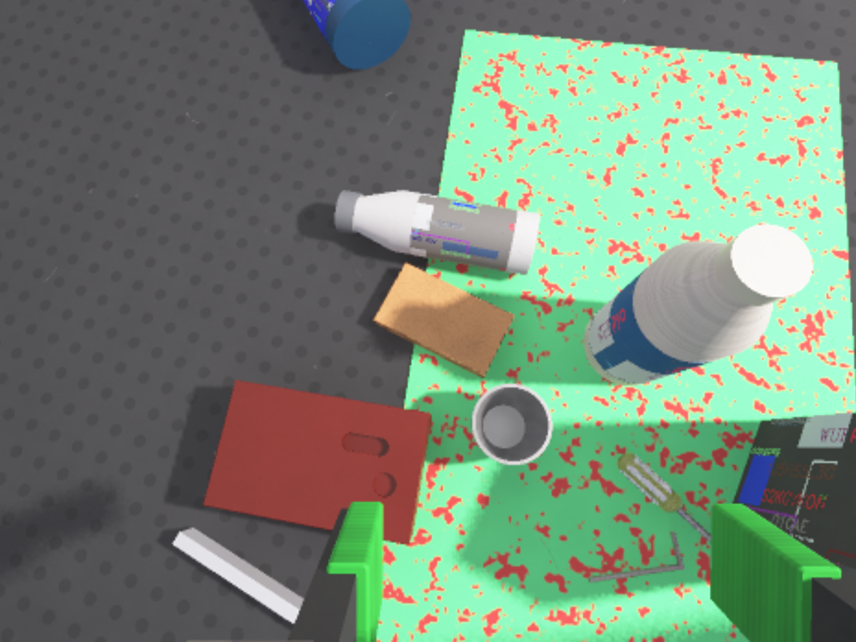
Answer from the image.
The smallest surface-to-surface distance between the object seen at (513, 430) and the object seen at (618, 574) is 8.5 cm.
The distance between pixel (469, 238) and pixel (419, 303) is 5.7 cm.
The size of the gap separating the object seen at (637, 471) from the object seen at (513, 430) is 5.5 cm.
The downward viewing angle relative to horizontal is 76 degrees.
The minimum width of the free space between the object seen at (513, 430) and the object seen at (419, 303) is 1.4 cm.
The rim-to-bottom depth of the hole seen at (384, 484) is 0.4 cm.
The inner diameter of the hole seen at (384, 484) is 1.4 cm.
